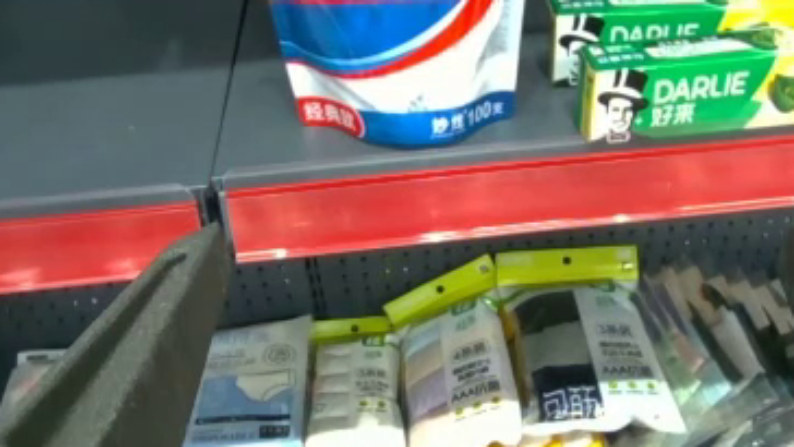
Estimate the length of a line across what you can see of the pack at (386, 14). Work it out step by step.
Actual size ~ 13.0 cm
Endpoints: (271, 14), (522, 14)
Apparent size = 522 - 271 = 251 px
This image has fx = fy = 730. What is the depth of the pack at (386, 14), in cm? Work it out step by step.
Depth = focal length * actual size / apparent size = 730 * 13.0 / 251 = 37.8 cm
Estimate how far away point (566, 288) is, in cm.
77.4
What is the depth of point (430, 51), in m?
0.371
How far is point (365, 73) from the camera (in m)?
0.376
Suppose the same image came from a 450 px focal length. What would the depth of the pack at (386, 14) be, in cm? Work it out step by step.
Depth = focal length * actual size / apparent size = 450 * 13.0 / 251 = 23.3 cm
